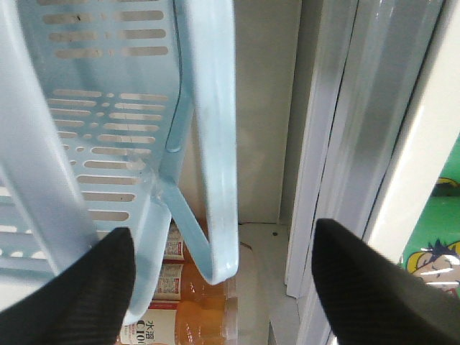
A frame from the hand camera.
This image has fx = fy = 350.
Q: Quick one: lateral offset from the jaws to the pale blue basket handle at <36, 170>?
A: 0.055 m to the left
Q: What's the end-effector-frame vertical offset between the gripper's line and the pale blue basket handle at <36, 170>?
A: 0.030 m up
